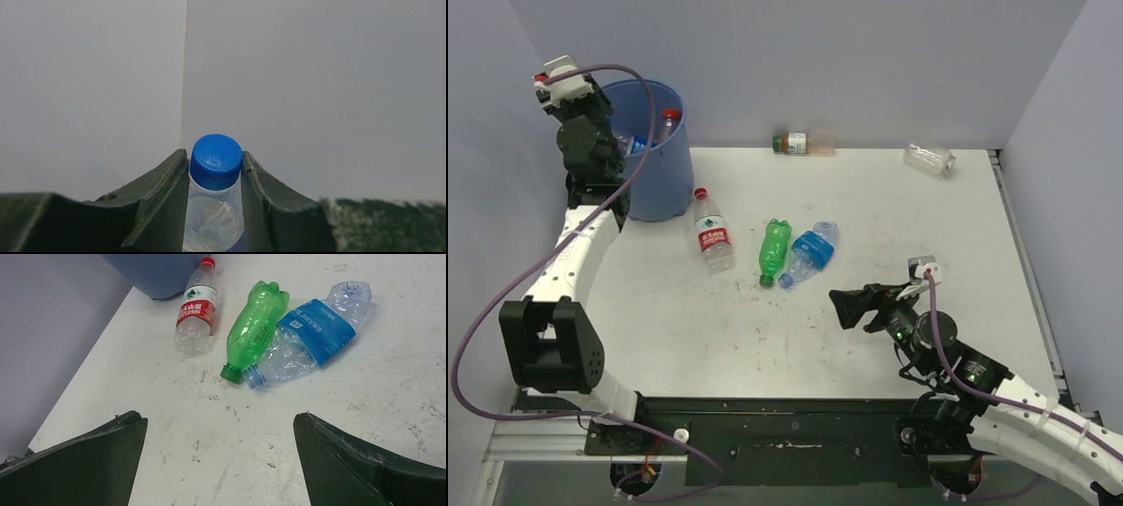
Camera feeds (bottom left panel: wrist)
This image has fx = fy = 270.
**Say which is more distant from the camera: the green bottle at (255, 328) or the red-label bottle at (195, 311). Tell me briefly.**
It's the red-label bottle.

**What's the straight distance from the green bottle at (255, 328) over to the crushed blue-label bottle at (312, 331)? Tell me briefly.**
About 0.080 m apart.

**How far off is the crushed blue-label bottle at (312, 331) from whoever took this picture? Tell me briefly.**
0.360 m from the camera.

